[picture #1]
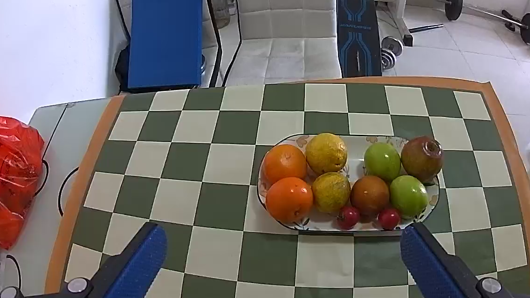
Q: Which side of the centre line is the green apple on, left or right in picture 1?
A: right
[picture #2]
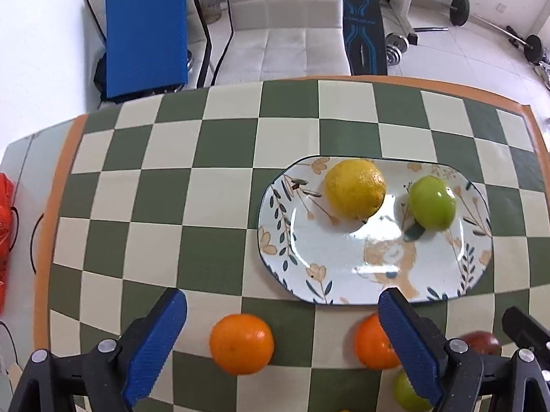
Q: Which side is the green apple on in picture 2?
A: right
